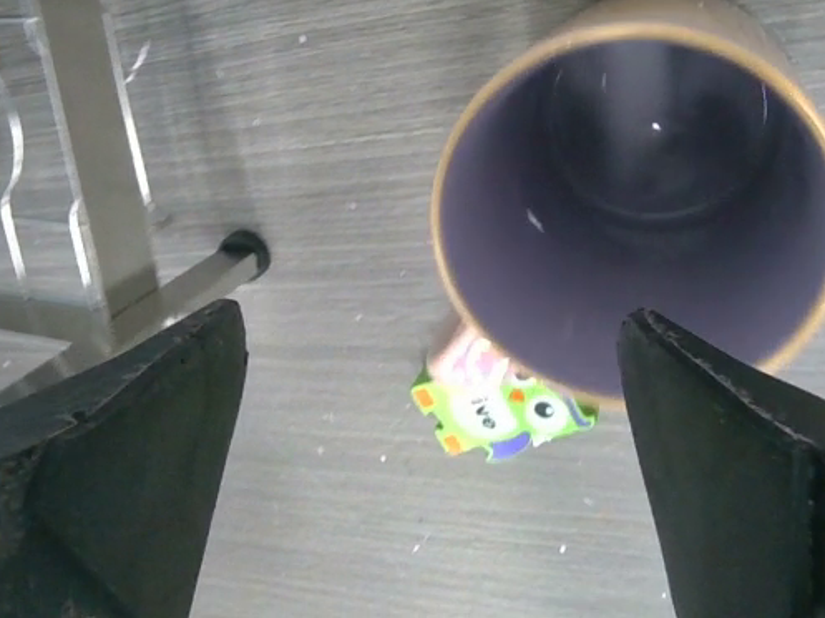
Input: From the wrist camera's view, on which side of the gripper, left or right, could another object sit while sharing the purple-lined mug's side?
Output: right
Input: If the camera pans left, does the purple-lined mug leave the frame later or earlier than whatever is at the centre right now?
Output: earlier
